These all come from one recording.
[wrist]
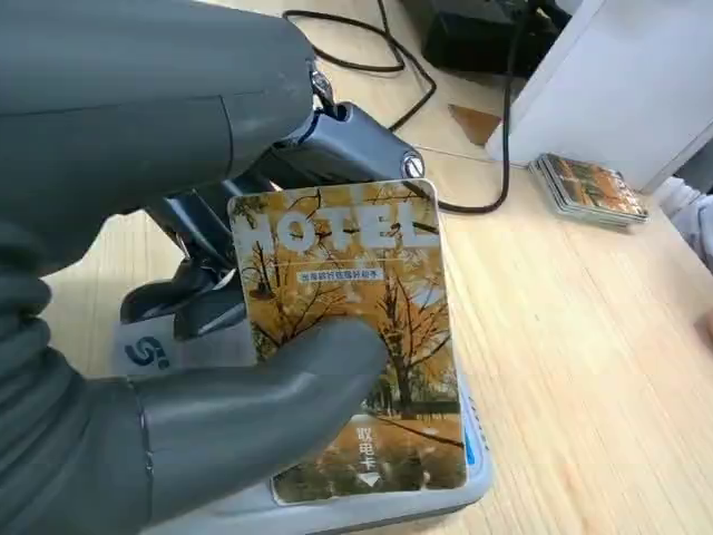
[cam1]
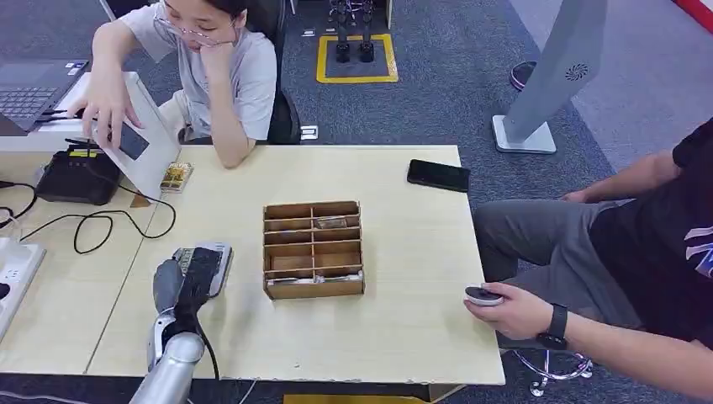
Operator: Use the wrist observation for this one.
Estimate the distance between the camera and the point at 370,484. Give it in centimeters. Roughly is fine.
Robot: approximately 13cm
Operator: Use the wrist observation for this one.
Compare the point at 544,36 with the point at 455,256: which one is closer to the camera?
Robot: the point at 455,256
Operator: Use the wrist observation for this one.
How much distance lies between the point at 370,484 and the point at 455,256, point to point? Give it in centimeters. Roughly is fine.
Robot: approximately 15cm
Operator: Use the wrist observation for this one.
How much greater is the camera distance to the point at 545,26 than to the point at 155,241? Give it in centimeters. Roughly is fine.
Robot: approximately 20cm
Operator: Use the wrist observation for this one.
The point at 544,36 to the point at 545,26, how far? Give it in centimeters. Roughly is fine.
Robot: approximately 1cm
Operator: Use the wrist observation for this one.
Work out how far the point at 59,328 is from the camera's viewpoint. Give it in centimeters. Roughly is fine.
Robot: approximately 17cm
